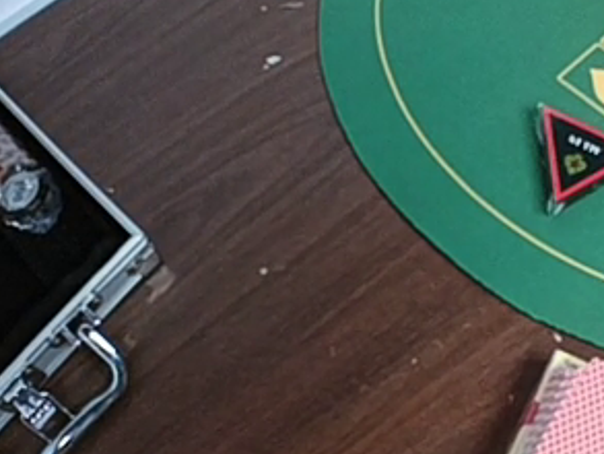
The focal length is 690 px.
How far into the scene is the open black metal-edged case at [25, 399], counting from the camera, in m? 0.321
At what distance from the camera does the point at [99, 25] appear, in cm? 46.8
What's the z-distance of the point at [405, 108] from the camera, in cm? 39.1
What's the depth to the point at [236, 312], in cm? 35.2
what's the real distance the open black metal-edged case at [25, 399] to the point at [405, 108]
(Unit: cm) 25.9
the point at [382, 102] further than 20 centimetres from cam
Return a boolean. True
